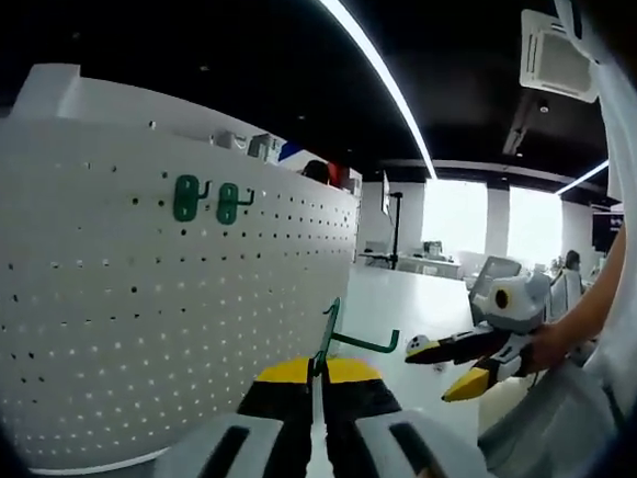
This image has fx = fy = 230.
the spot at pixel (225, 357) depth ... 24.5 centimetres.
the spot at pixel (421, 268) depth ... 329.4 centimetres.
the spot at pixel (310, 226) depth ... 36.6 centimetres.
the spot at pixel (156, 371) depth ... 16.5 centimetres.
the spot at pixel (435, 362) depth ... 23.8 centimetres.
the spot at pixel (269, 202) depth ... 28.7 centimetres.
